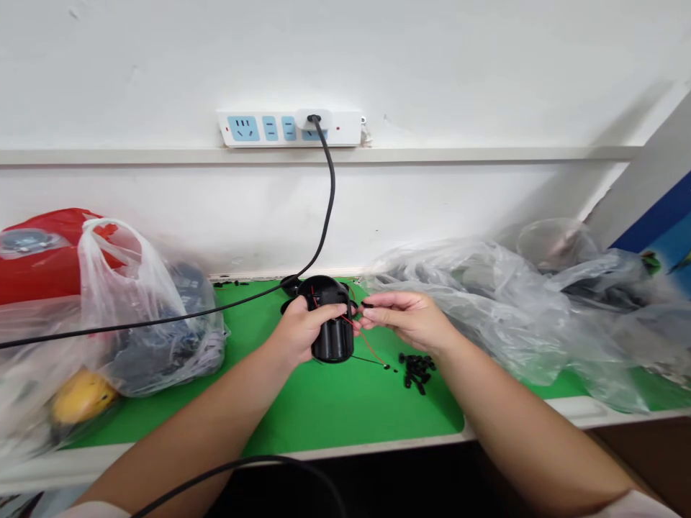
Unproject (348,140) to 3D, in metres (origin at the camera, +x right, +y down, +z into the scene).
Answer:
(0.004, -0.215, 0.313)

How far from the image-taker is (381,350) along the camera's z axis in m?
0.365

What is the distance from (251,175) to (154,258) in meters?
0.214

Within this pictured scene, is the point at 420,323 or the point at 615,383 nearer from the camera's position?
the point at 420,323

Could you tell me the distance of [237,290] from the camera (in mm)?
503

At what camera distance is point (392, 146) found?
0.349 metres

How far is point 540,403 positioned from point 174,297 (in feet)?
1.497

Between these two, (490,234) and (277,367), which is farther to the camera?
(490,234)

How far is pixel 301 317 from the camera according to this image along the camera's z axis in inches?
10.67

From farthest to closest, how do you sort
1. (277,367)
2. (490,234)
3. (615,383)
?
(490,234) → (615,383) → (277,367)

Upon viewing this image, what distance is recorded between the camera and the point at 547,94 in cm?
33.3

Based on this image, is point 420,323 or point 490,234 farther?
point 490,234

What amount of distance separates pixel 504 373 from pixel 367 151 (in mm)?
428

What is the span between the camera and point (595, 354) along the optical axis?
34.1 cm

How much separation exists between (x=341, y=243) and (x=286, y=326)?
282mm

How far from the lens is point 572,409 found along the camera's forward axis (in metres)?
0.309

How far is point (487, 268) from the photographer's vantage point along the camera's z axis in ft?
1.566

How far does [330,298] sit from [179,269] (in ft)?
0.950

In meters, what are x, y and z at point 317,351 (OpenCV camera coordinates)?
(-0.035, 0.154, 0.284)

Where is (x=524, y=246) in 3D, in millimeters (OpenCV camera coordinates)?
(376, -34, 487)

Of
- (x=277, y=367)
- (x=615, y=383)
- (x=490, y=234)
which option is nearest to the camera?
(x=277, y=367)

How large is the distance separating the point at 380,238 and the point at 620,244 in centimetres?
43.2

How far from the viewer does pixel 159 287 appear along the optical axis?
27.6 centimetres
